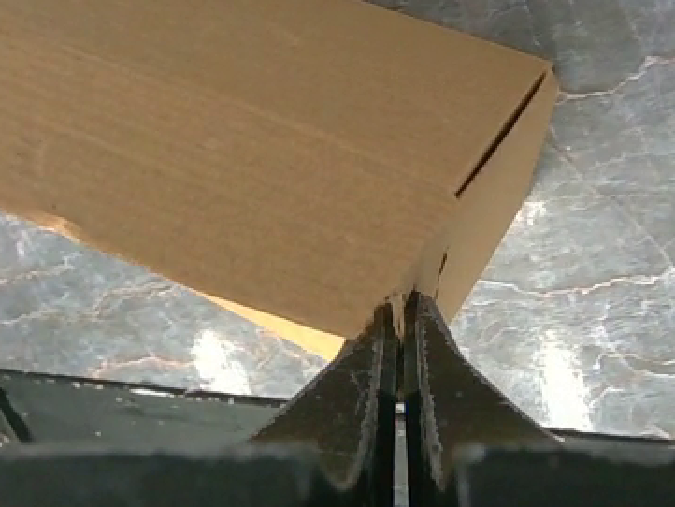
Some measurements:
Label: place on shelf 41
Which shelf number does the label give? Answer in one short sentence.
The label gives shelf 41.
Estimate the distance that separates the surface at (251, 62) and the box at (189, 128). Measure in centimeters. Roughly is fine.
About 3 centimeters
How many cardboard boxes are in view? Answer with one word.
One
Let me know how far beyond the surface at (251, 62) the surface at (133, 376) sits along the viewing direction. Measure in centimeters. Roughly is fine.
About 23 centimeters
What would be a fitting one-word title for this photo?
Cardboard
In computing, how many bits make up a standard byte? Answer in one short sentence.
A standard byte is made up of eight bits.
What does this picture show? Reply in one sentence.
A brown cardboard box lies on a grey marbled surface, with the tips of a dark gripper at one of its corners.
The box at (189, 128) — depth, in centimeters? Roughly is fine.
About 16 centimeters
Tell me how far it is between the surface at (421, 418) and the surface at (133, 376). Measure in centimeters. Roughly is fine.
About 35 centimeters
